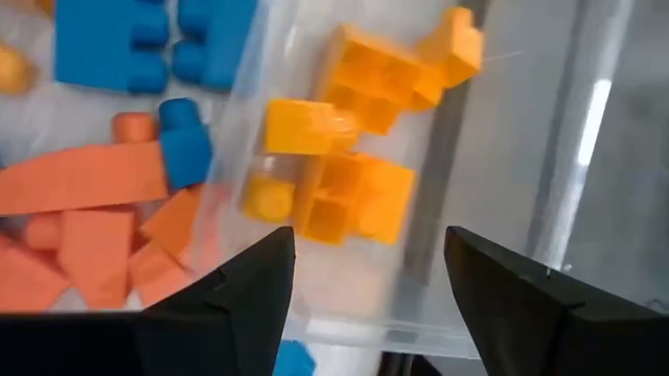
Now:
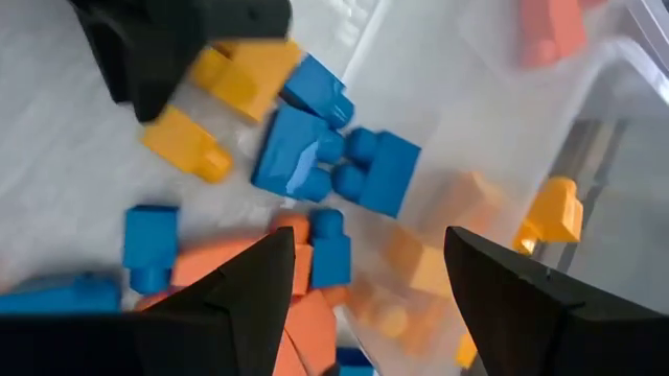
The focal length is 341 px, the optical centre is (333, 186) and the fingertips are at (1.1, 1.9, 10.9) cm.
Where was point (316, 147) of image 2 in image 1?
[129, 28]
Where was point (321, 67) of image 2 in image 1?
out of view
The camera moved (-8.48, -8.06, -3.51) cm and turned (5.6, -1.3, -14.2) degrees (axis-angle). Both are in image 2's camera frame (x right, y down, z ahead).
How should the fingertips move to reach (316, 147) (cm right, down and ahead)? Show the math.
In image 1: (129, 28)
Lens distortion: small
Corrected for the turn = (129, 28) rotated by (-5.6, 1.3, 14.2) degrees = (186, 27)
Disparity in x = 186 − 316 = -130 px
Pixels from centre = 186 − 333 = -147 px
Depth = (focal length × move right − pixels from centre × move ahead) / disparity = (341 × (-8.48) − (-147) × (-3.51)) / (-130) = (-2891.68 − 515.97) / (-130) = -3407.65 / (-130) = 26.2 cm
Right of the camera = (x − centre x) × depth / focal length = (316 − 333) × 26.2 / 341 = -1.3 cm
Down from the camera = (y − centre y) × depth / focal length = (147 − 186) × 26.2 / 341 = -3.0 cm
Offset = (right, down, depth) − fingertips = (-1.3, -3.0, 26.2) − (1.1, 1.9, 10.9) = (-2.4, -4.9, 15.3) cm
Between the fingers? no
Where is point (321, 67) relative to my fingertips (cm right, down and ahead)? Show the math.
In image 1: out of view, so can't triangulate
Estimated depth ≈ 25.2 cm
Right of the camera = (x − centre x) × depth / focal length = (321 − 333) × 25.2 / 341 = -0.9 cm
Down from the camera = (y − centre y) × depth / focal length = (67 − 186) × 25.2 / 341 = -8.8 cm
Offset = (right, down, depth) − fingertips = (-0.9, -8.8, 25.2) − (1.1, 1.9, 10.9) = (-2.0, -10.7, 14.3) cm
Between the fingers? no
